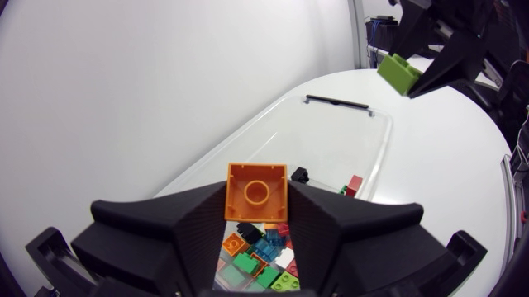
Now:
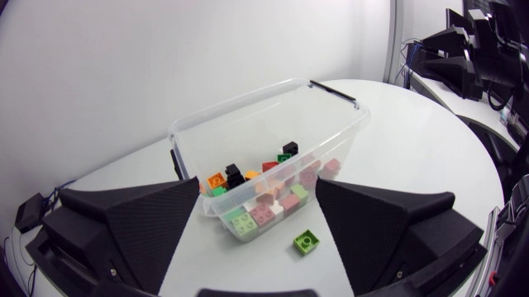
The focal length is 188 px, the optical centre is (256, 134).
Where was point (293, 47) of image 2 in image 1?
[259, 58]
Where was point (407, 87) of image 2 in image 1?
[375, 65]
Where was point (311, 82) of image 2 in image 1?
[307, 98]
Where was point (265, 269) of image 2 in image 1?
out of view
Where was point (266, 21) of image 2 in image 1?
[226, 36]
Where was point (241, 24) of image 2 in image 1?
[200, 46]
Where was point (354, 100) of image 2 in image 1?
[367, 107]
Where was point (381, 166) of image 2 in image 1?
[395, 160]
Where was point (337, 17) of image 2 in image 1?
[295, 15]
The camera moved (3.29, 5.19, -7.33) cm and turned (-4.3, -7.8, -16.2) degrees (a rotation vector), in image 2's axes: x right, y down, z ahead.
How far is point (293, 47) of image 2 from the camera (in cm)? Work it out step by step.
In image 1: (259, 58)
Lens distortion: too large to triangulate
Depth ≈ 66.5 cm
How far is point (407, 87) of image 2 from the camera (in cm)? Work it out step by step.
In image 1: (375, 65)
Lens distortion: too large to triangulate
Depth ≈ 105.5 cm
